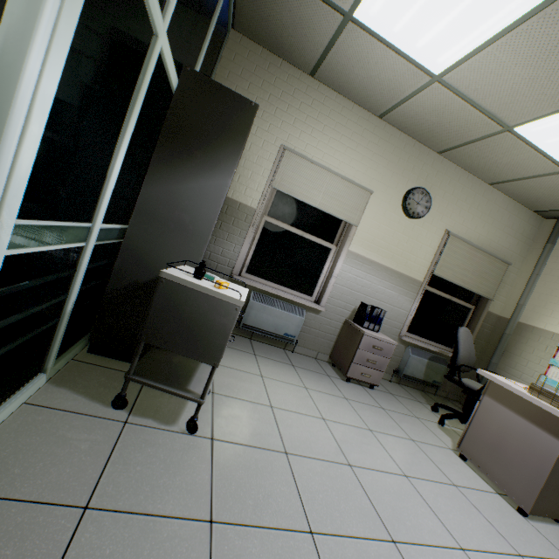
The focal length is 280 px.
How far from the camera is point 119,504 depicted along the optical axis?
1.14 m

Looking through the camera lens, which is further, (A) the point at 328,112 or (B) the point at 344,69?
(A) the point at 328,112

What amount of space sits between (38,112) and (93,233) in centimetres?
79

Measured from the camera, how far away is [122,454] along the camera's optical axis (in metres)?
1.36

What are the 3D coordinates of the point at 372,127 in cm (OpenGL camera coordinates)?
(121, 198, -362)

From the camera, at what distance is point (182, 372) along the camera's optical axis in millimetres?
1844

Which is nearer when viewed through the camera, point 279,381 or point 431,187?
point 279,381

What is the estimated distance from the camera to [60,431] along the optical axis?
4.44 ft

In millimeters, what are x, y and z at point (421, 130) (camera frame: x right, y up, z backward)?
(1783, 1871, -3512)

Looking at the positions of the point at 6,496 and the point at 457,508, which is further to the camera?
the point at 457,508

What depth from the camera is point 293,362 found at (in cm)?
352

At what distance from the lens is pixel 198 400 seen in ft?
5.35

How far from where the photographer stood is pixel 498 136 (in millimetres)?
3092

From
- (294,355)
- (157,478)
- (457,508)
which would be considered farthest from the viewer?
(294,355)

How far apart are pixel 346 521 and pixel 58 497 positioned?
1.36m

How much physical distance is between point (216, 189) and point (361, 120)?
8.40ft

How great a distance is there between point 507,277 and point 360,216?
2.85 m

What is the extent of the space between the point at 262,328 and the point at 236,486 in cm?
223

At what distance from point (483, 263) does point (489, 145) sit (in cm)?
181

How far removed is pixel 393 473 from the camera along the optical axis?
206 cm

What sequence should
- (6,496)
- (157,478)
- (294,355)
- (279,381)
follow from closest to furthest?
(6,496) → (157,478) → (279,381) → (294,355)

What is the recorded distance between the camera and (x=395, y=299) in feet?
13.6

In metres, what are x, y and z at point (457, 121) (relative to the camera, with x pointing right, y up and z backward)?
(1.98, 1.76, -3.12)
